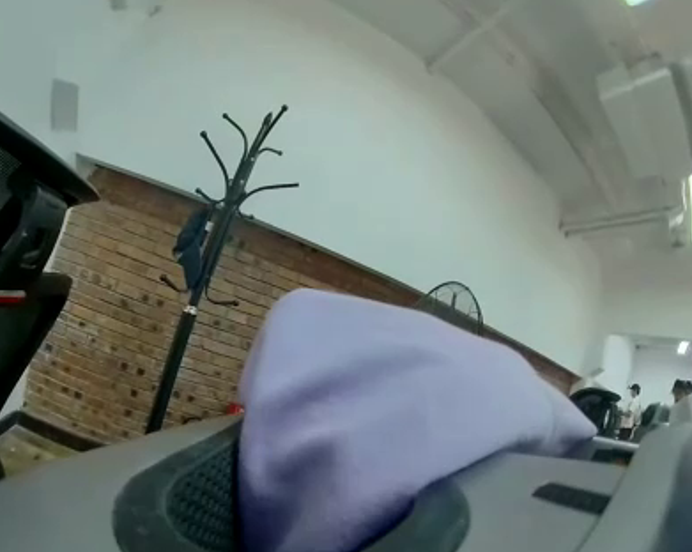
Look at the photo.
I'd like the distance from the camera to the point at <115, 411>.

Roughly 87 cm from the viewpoint.

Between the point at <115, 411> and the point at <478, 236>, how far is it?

~242 cm

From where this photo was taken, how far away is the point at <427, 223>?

About 162 cm.

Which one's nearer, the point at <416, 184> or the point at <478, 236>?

The point at <416, 184> is closer to the camera.

